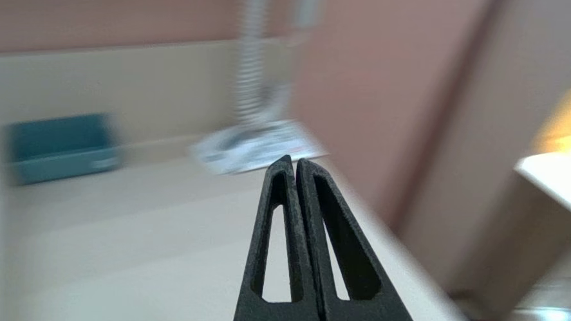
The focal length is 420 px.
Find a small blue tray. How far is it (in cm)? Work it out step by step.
Pixel: (60, 145)
Edge pixels: (58, 118), (67, 178)
Apparent span = √((67 - 58)² + (178 - 118)²) = 61 px
True span ≈ 7.3 cm
Distance = focal length · true span / apparent span = 420 · 7.3 / 61 = 50.3 cm
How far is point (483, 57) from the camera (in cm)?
90.2
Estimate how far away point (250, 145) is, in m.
0.57
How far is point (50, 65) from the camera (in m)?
0.46
